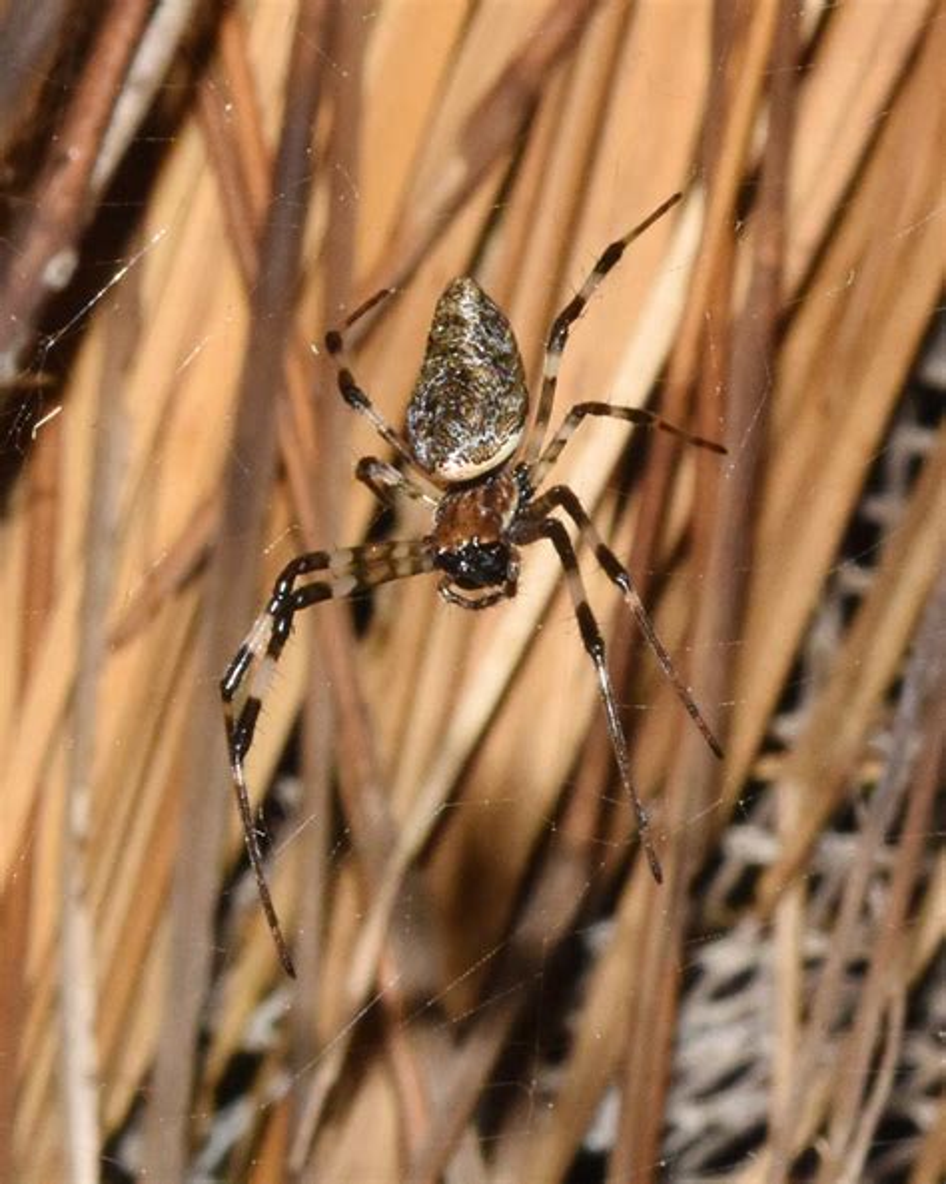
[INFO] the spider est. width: 3.2 cm.
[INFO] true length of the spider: 5.0 cm.
